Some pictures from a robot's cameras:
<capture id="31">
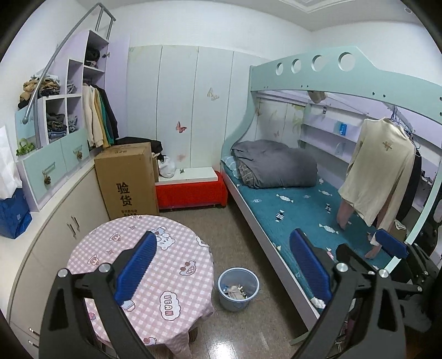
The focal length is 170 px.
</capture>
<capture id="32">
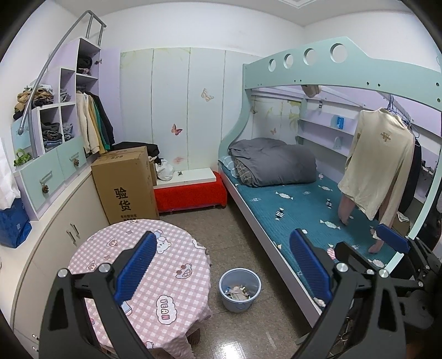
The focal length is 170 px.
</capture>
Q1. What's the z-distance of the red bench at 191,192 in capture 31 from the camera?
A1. 5.8 ft.

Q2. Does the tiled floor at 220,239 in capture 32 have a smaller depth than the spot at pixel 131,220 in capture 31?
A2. No.

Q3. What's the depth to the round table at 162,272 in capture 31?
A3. 1.5 ft.

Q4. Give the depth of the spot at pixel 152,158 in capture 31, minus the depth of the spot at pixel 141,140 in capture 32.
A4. -0.8 ft.

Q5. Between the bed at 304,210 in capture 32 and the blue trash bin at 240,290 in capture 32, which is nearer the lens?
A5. The blue trash bin.

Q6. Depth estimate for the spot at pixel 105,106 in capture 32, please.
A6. 4.4 ft.

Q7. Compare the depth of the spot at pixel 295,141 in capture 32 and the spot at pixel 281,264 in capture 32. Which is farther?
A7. The spot at pixel 295,141 in capture 32.

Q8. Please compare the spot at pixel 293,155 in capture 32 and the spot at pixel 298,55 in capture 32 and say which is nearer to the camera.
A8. The spot at pixel 298,55 in capture 32.

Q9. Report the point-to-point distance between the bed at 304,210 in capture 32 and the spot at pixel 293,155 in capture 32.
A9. 2.0 ft.

